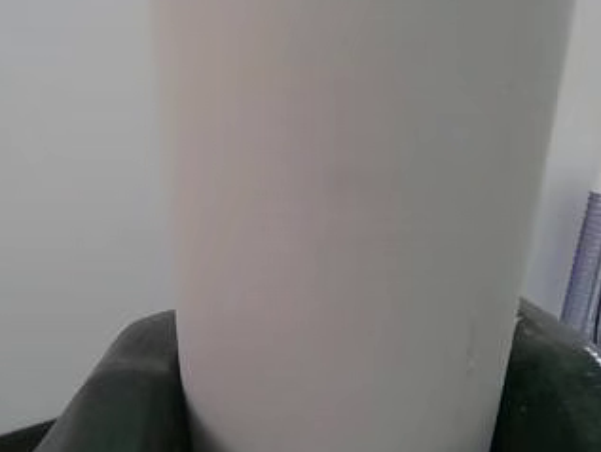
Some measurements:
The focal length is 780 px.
At which pixel can you see a tube, and how far away, in cm?
Answer:
column 347, row 259, 5.9 centimeters
Looking at this photo, what's the depth of the spot at pixel column 461, row 270, in cm?
Answer:
6.2 centimeters
What's the depth of the spot at pixel column 349, row 350 in this frame, in cm?
Answer:
6.1 centimeters
